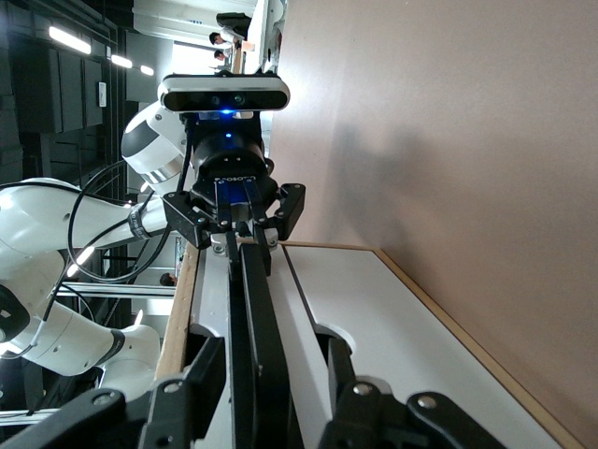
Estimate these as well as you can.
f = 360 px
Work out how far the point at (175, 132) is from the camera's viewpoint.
The distance between the camera and the point at (175, 132) comes out to 40.1cm.
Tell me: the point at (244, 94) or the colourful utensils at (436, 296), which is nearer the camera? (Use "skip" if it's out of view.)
skip
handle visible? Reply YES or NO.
YES.
